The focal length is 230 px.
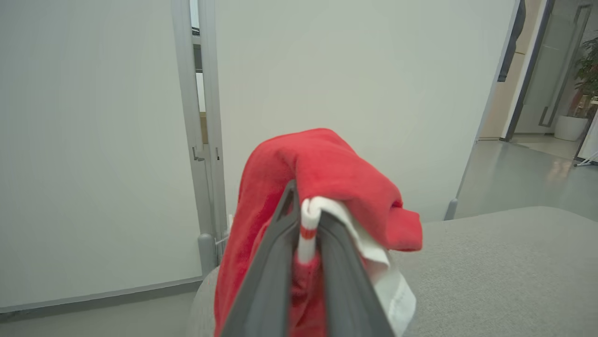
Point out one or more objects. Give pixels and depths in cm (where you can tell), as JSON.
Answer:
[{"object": "seat", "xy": [504, 262], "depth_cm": 42.6}, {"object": "clothing", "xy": [326, 164]}]

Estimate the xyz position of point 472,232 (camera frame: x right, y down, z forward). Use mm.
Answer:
(407, 109, 526)

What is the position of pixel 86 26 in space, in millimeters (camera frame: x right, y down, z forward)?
(-449, -334, 443)

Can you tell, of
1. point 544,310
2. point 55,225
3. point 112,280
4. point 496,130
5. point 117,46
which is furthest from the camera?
point 496,130

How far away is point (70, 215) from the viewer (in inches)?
22.69

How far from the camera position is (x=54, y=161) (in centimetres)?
52.1

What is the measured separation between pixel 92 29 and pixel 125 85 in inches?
4.79

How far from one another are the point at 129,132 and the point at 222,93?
0.248 m

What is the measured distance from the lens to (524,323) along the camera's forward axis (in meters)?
0.311

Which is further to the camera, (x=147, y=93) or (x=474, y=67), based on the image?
(x=474, y=67)

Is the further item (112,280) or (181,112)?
(112,280)

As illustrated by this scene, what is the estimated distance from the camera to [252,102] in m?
0.599

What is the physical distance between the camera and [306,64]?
23.18 inches

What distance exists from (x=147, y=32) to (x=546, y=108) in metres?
4.725

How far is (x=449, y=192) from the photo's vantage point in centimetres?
93.0

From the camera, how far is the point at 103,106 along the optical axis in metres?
0.511

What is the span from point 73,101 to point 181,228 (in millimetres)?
408

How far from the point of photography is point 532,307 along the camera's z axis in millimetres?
334
